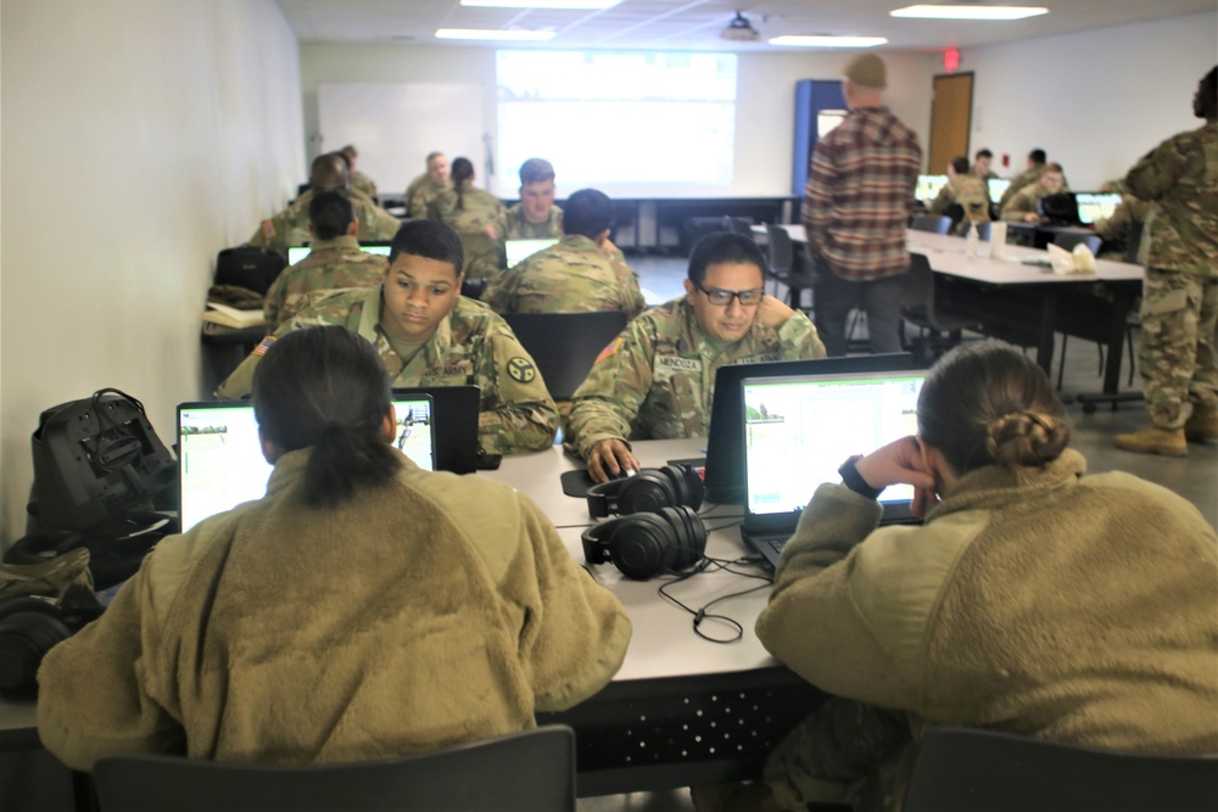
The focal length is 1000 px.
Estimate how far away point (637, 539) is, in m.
1.78
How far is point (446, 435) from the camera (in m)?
2.07
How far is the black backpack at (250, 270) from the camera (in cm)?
460.9
